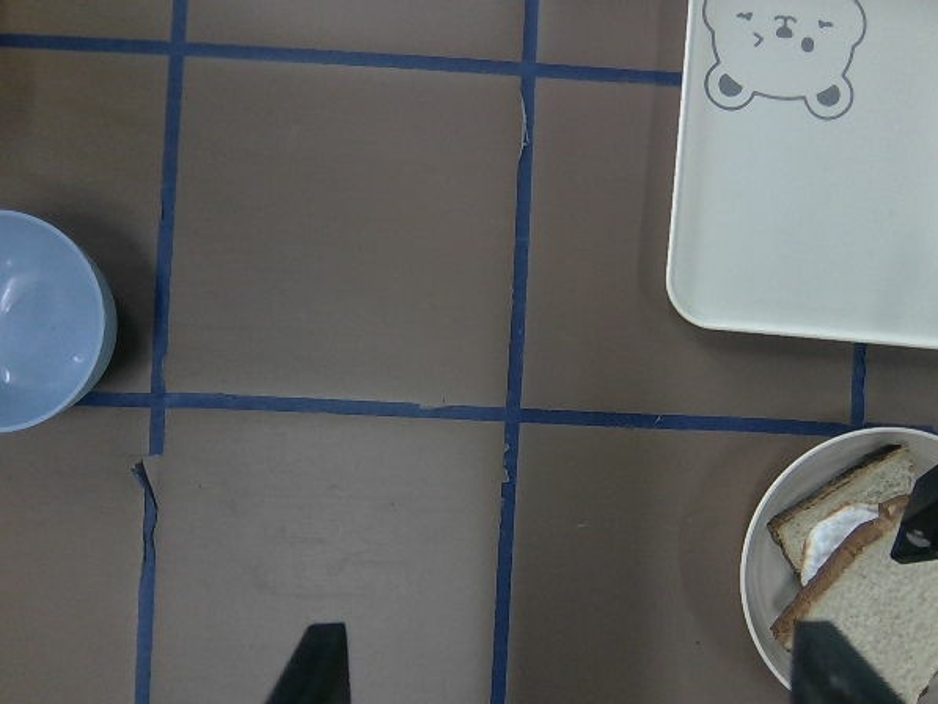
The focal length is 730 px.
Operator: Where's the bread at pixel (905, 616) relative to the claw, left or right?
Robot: right
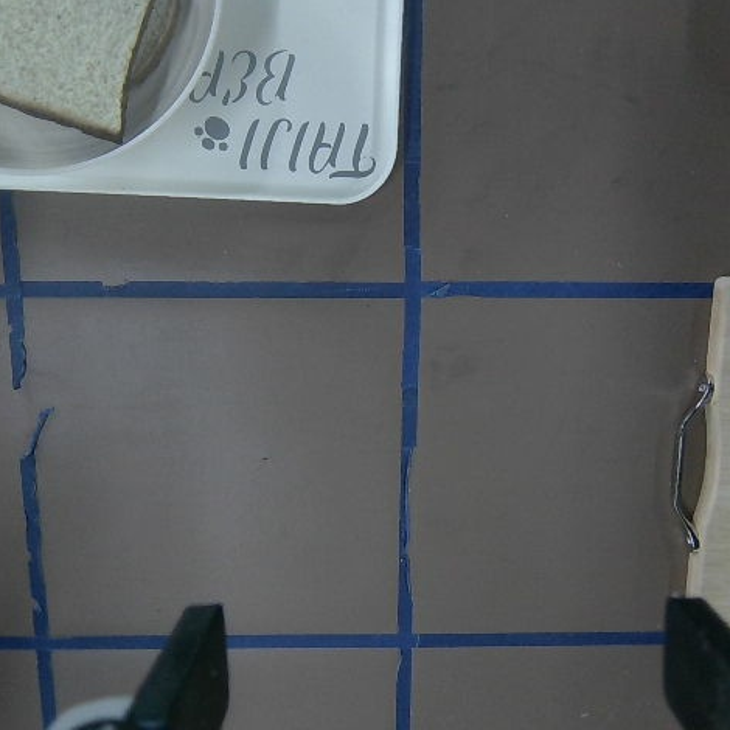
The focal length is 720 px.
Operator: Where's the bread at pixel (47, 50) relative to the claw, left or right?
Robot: left
